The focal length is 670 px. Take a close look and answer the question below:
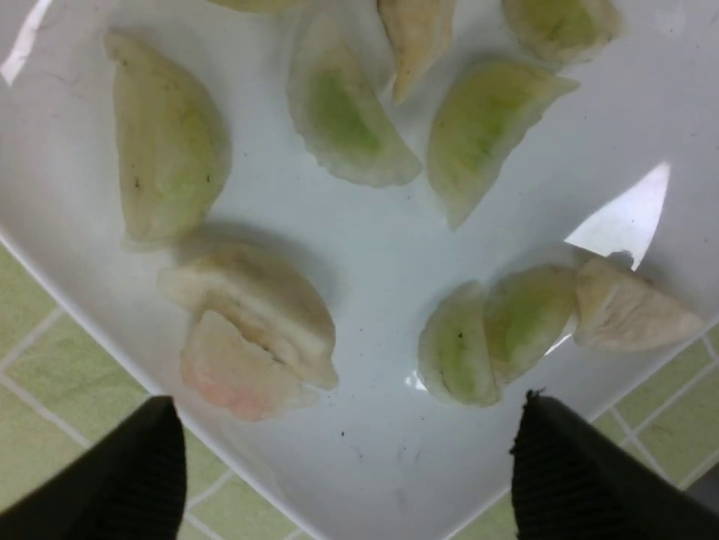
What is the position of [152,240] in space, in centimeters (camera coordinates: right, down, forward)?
(-5.7, -0.8, 18.5)

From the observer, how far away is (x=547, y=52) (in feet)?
0.69

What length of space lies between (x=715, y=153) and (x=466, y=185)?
106 mm

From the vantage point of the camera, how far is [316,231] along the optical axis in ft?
0.70

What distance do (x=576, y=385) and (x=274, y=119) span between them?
14.7 cm

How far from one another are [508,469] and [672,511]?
17.7cm

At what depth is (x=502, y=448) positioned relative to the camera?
0.25 meters

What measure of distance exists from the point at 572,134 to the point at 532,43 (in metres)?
0.04

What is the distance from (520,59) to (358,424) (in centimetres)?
13.3

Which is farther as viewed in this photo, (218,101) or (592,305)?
(592,305)

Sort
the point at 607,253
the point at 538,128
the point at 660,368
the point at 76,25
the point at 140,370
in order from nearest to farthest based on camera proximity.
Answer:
the point at 76,25
the point at 140,370
the point at 538,128
the point at 607,253
the point at 660,368

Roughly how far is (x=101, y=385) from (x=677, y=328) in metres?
0.20

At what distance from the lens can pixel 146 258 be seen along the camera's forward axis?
197 mm

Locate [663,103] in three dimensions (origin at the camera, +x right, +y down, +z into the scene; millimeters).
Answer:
(104, -57, 236)

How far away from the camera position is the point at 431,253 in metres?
0.23

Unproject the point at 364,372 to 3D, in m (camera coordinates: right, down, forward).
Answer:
(0.002, 0.036, 0.234)

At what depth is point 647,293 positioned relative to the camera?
0.23 m

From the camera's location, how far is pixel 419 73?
198mm

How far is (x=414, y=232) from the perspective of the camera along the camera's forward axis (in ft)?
0.73

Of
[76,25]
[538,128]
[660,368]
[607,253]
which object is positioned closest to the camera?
[76,25]

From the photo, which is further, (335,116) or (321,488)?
(321,488)

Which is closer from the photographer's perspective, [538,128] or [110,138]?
[110,138]

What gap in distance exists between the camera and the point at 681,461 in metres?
0.30
